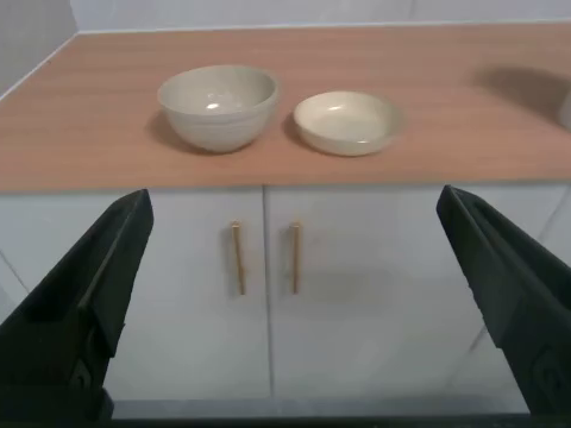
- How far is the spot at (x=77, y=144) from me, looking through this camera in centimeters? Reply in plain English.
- About 48.2 centimetres.
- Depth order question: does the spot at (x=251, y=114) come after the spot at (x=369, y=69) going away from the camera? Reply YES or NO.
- NO
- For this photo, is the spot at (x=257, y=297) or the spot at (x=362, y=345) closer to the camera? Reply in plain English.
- Pretty sure it's the spot at (x=257, y=297).
